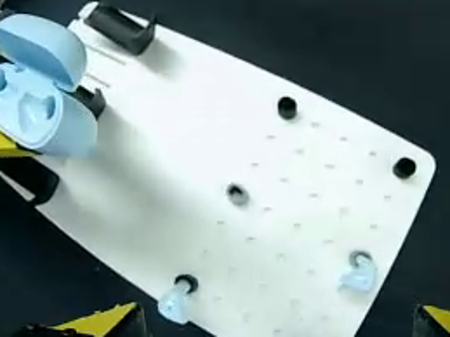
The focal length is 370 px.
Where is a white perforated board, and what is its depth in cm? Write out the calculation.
Location: (190, 125)
Endpoints: (158, 298), (270, 74)
Size in pixels = √((270 − 158)² + (298 − 74)²) = 250 px
True size ≈ 15.8 cm
Depth = focal length × true size / size in pixels = 370 × 15.8 / 250 = 23.4 cm
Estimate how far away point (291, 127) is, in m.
0.23
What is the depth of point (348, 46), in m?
0.25
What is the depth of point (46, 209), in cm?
21.7
